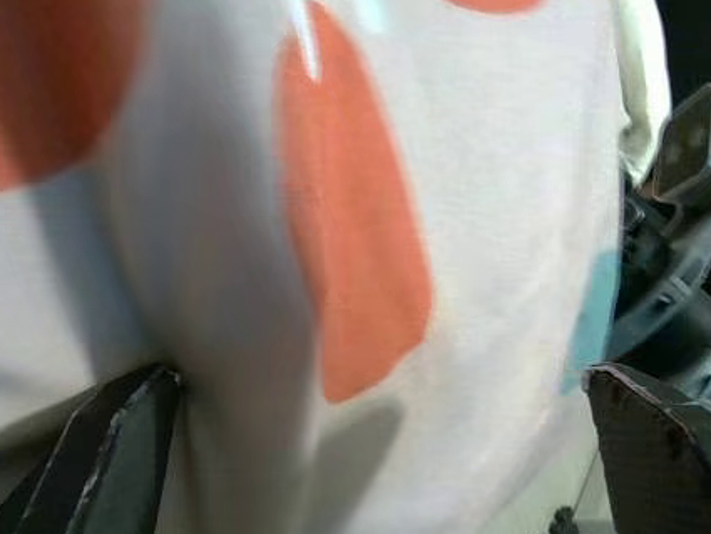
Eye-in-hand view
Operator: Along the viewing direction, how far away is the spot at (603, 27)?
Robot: Looks like 6.0 inches.
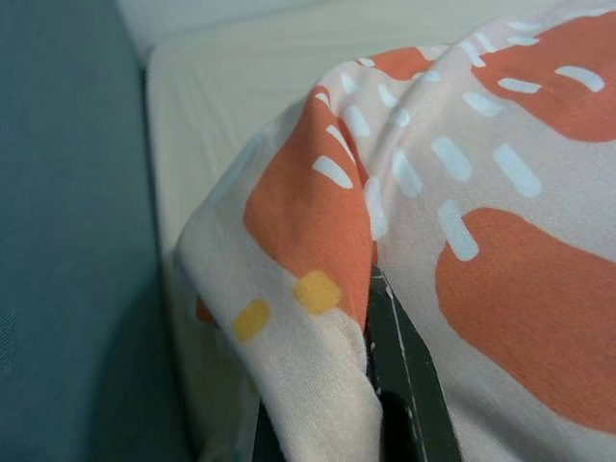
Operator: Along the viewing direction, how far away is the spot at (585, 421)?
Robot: Looks like 2.8 inches.
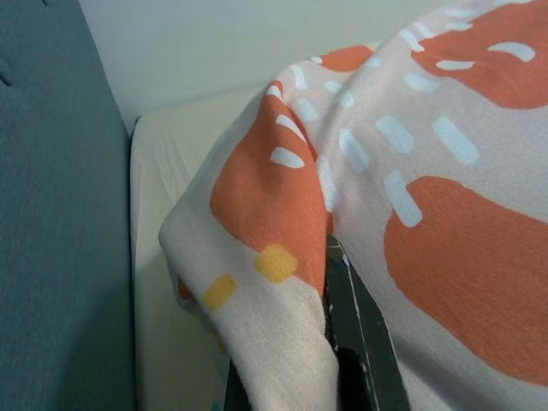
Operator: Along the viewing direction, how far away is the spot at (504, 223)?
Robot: Looks like 3.4 inches.
